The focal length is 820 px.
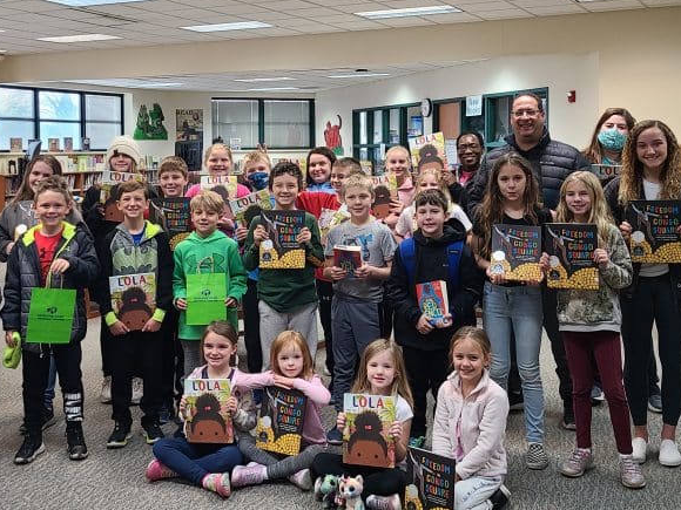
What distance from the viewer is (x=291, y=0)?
8278 mm

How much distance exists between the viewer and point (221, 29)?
33.7 feet

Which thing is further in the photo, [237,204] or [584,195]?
[237,204]

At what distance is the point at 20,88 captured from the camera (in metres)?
15.3

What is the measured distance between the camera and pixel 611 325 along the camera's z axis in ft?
11.2

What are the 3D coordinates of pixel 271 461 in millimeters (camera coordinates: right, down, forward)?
(-287, 850, 3493)

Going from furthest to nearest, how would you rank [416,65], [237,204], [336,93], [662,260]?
[336,93]
[416,65]
[237,204]
[662,260]

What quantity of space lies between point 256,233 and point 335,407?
1.03 m

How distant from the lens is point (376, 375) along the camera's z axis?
129 inches

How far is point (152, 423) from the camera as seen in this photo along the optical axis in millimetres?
4021

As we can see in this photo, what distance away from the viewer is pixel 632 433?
377 cm

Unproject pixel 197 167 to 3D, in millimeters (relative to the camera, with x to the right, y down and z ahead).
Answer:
(-3290, -2035, 18760)

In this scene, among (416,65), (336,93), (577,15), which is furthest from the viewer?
(336,93)

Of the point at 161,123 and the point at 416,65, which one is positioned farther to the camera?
the point at 161,123

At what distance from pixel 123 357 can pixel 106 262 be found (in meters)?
0.55

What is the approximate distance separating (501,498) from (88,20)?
791cm

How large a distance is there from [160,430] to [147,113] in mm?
14364

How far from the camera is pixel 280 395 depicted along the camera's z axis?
343 cm

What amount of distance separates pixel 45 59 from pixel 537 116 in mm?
10440

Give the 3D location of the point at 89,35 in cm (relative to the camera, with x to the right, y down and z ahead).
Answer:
(-332, -290, 1057)

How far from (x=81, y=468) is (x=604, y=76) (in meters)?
7.73

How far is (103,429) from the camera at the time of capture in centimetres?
421

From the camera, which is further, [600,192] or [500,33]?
[500,33]
